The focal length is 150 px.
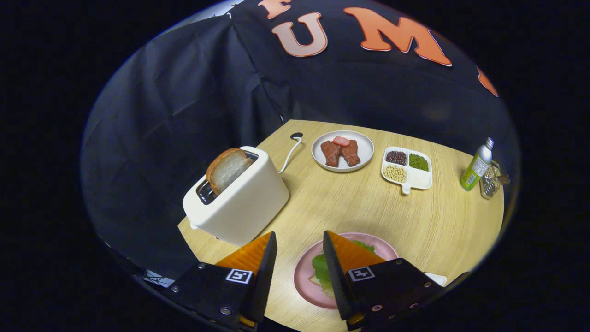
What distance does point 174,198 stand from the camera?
0.655 meters

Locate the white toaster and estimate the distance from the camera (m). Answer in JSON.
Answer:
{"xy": [239, 202], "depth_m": 0.260}

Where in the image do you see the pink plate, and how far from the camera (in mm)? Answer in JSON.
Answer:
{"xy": [302, 275], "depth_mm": 227}

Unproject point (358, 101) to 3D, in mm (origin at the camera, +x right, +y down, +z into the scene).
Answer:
(278, -381, 602)

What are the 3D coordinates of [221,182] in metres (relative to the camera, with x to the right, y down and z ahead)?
(-0.135, 0.021, 0.239)

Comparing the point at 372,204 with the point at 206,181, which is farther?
the point at 372,204

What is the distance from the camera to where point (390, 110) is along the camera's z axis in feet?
1.695

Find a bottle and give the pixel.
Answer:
(477, 165)

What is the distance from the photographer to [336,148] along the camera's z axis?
1.530 ft

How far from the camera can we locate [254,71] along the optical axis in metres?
0.754

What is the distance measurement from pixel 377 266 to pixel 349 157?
412 mm

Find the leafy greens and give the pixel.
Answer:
(321, 268)

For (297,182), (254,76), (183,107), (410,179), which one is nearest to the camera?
(410,179)

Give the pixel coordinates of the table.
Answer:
(429, 221)

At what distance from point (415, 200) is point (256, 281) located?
389mm

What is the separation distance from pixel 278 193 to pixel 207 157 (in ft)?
2.279

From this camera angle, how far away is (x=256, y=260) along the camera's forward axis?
0.283ft

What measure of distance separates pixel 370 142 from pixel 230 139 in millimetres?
819

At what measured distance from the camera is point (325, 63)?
530 millimetres

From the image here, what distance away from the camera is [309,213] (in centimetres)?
36.4

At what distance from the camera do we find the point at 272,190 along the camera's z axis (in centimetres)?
32.4

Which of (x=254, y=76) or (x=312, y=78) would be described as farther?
(x=254, y=76)
